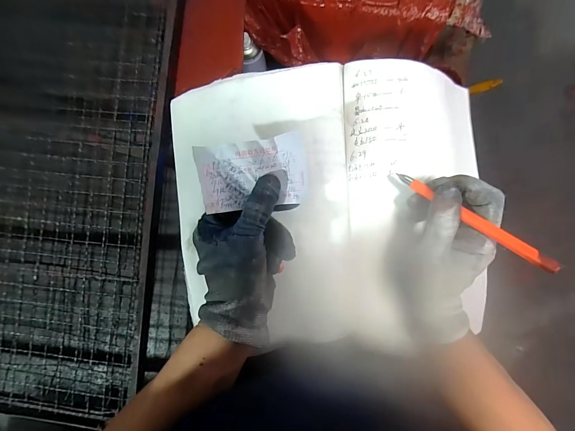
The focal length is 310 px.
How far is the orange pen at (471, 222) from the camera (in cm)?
25.2
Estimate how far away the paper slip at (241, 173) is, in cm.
27.5
